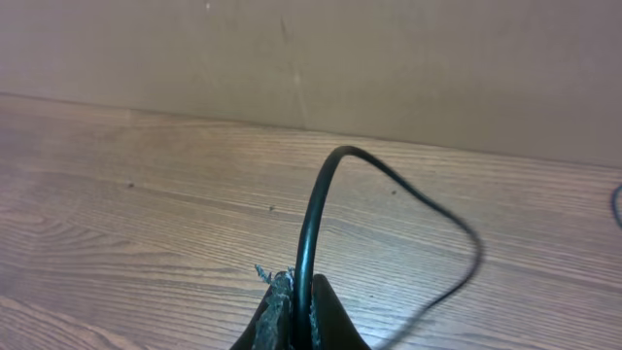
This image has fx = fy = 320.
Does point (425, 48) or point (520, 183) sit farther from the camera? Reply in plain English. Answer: Comparing how far point (425, 48) and point (520, 183) are from the camera, the farther is point (520, 183).
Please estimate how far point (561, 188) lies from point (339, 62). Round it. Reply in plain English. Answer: The vector from point (561, 188) to point (339, 62) has a length of 0.35m.
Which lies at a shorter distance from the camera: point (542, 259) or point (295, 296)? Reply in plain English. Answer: When point (542, 259) and point (295, 296) are compared by distance to the camera, the closer is point (295, 296).
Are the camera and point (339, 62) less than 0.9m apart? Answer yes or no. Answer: Yes
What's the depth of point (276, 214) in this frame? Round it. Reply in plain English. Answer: The photo places point (276, 214) at a depth of 0.48m.
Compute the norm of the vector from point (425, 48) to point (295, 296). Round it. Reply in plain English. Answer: A straight line from point (425, 48) to point (295, 296) would be 0.37m long.
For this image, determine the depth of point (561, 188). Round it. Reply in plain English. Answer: Relative to the camera, point (561, 188) sits at a depth of 0.43m.
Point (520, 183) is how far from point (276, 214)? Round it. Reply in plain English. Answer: Straight-line distance, point (276, 214) to point (520, 183): 0.35m.
